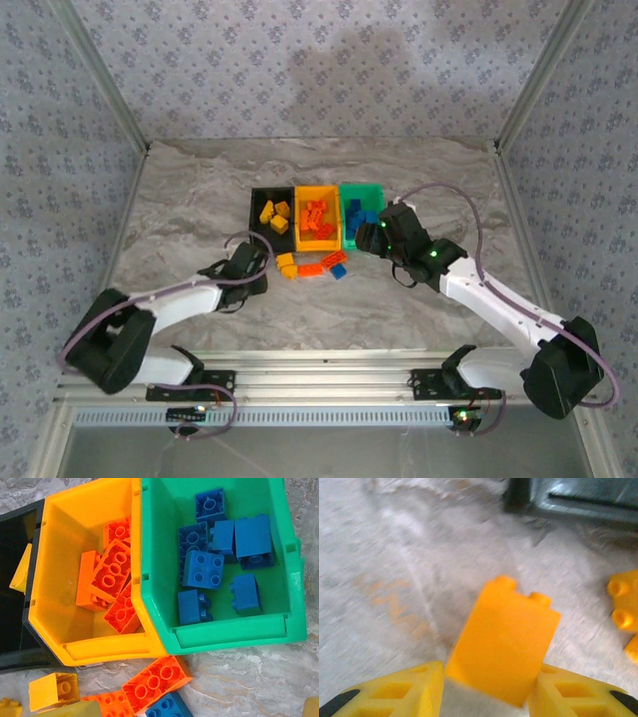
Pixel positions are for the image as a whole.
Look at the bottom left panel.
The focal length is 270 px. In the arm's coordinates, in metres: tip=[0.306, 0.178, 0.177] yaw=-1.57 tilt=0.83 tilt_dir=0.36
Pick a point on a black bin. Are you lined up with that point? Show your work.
Black bin: at (5, 582)
Spot straight below the gripper: (268, 703)
Error right in the image ≈ -0.316 m
Error up in the image ≈ 0.154 m
Image right, in the arm's axes = (cos(yaw), sin(yaw)) = (cos(-1.57), sin(-1.57)) = (0.001, -1.000)
Image up, in the arm's axes = (-sin(yaw), cos(yaw)) = (1.000, 0.001)
Move = error right × image right + error up × image up = -0.316 × (0.001, -1.000) + 0.154 × (1.000, 0.001) = (0.154, 0.316) m
New position = tip + move = (0.306, 0.178) + (0.154, 0.316) = (0.460, 0.494) m
Distance to move = √(0.154² + 0.316²) = 0.352 m
Lined up (within 0.02 m)? 0.352 ≥ 0.02, so no
